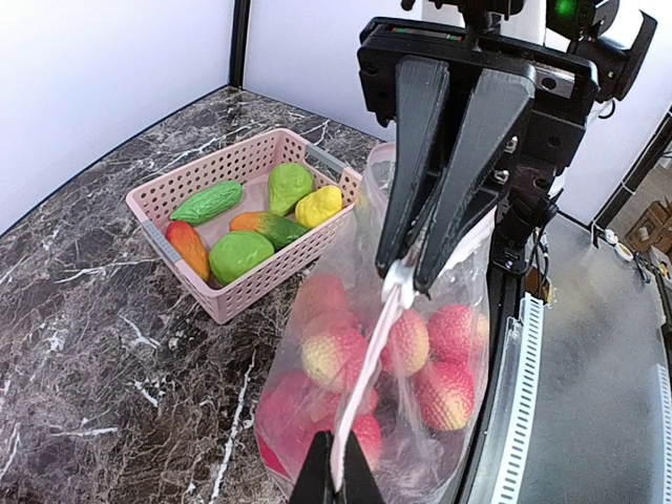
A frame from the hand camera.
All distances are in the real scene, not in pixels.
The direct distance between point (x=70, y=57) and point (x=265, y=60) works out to 0.520 metres.
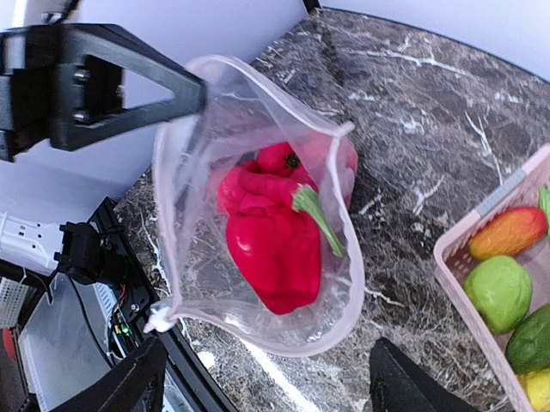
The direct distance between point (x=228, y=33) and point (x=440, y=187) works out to 0.527 metres.
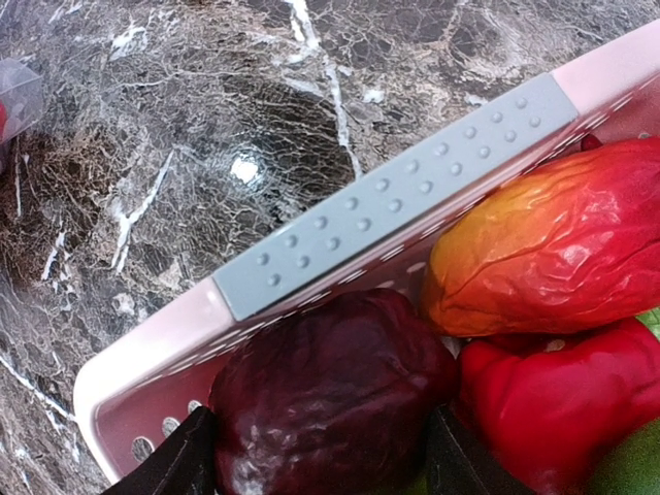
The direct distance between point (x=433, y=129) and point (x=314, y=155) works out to 0.052 metres.
